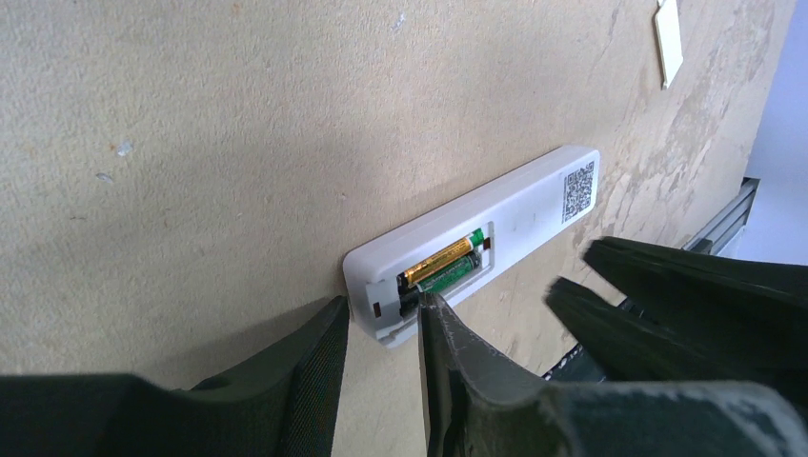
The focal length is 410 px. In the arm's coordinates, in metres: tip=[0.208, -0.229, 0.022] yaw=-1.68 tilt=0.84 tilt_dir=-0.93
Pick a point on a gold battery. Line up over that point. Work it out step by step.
Gold battery: pixel (428, 267)
Spot straight below the gripper: (388, 299)
Gap right in the picture ≈ 0.015 m
Gap up in the picture ≈ 0.011 m
Picture right, in the arm's axes = (cos(yaw), sin(yaw)) = (cos(-1.68), sin(-1.68)) = (-0.109, -0.994)
Picture up, in the arm's axes = (-sin(yaw), cos(yaw)) = (0.994, -0.109)
Move = gap right * picture right + gap up * picture up = 0.015 * (-0.109, -0.994) + 0.011 * (0.994, -0.109) = (0.009, -0.016) m
New position = tip + move = (0.208, -0.229) + (0.009, -0.016) = (0.217, -0.245) m
Distance to move = sqrt(0.009^2 + (-0.016)^2) = 0.018 m
Already lined up (within 0.02 m)? 0.018 < 0.02, so yes
